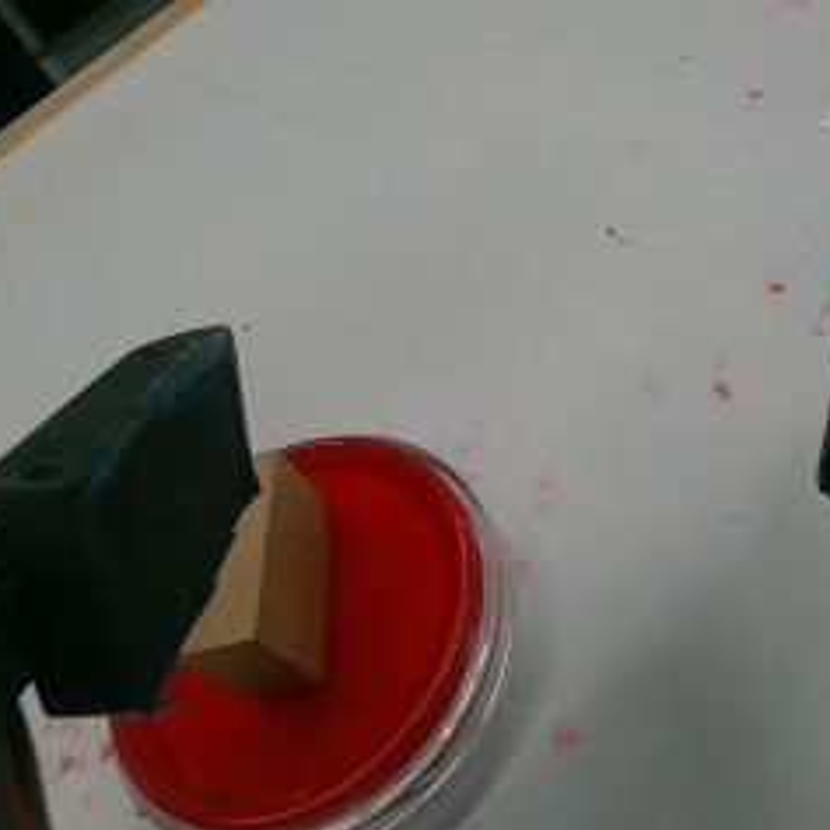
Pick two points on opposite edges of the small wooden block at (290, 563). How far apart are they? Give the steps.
Real size ~ 3.8 cm
Endpoints: (240, 691), (318, 492)
Size in the image = sqrt((318 - 240)**2 + (691 - 492)**2) = 214 px
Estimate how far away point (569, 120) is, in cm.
22.6
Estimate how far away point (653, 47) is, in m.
0.23
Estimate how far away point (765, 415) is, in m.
0.15
